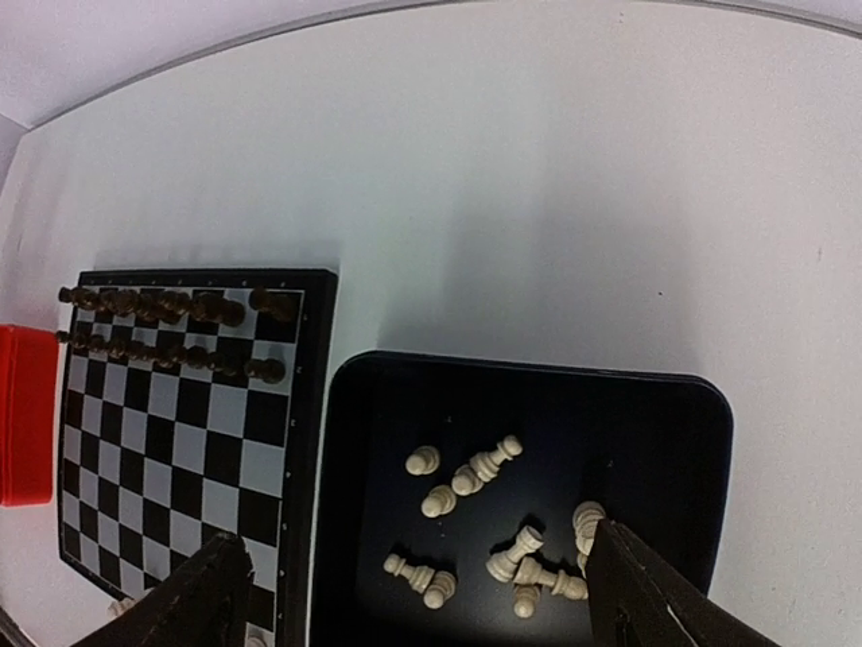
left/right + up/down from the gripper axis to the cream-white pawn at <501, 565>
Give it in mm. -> You'd move 43 mm right and 120 mm down.
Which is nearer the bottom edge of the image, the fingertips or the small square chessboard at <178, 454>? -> The fingertips are nearer the bottom of the image than the small square chessboard at <178, 454>.
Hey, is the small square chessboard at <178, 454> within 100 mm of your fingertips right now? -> Nope.
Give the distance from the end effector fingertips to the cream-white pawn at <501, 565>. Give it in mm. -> Something like 149 mm.
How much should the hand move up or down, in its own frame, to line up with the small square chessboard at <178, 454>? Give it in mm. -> It's 120 mm down.
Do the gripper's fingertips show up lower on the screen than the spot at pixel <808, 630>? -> Nope.
